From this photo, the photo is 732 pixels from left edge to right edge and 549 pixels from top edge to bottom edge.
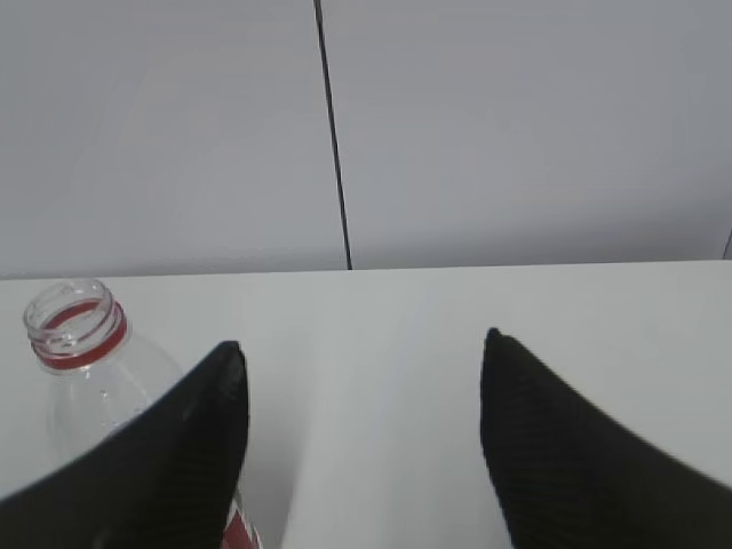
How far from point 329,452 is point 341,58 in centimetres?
30.5

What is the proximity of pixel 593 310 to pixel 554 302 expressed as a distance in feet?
0.105

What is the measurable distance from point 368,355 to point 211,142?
236mm

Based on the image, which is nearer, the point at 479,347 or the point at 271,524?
the point at 271,524

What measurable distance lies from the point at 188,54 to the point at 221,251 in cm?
20.0

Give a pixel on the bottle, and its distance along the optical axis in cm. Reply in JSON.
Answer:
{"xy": [96, 388], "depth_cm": 20.2}

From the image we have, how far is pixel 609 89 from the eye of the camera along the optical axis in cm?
47.2

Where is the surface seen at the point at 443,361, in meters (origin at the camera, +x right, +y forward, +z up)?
(0.061, 0.456, -0.088)

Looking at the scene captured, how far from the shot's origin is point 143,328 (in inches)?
20.33

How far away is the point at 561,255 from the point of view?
576 millimetres

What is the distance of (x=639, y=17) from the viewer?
437 millimetres

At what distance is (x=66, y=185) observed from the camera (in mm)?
538

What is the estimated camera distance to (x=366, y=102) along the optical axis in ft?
1.571

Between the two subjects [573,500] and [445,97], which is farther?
[445,97]

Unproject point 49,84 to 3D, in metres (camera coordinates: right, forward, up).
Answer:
(-0.269, 0.477, 0.143)

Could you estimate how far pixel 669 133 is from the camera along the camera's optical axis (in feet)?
1.626

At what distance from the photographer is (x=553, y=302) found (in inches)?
19.58

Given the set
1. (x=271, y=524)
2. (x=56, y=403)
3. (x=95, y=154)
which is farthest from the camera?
(x=95, y=154)
